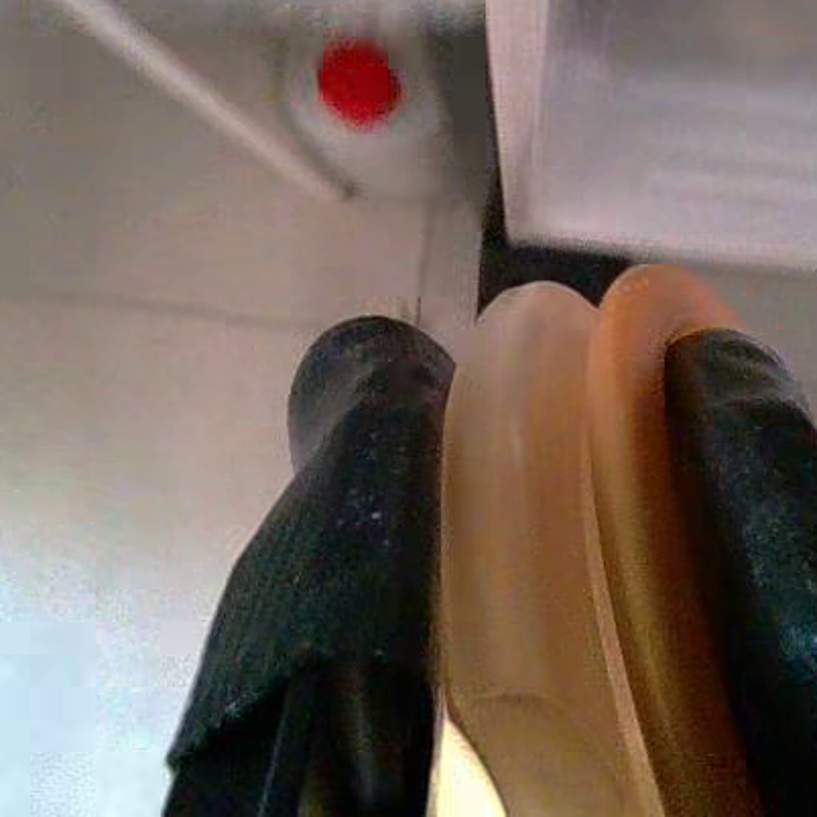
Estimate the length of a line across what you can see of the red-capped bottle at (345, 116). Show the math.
Physical span ~ 9.8 cm
Opposite edges: (291, 116), (444, 116)
Span in pixels = 444 - 291 = 153 px
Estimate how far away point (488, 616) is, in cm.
6.8
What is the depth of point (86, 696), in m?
0.684
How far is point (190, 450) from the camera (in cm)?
70.1
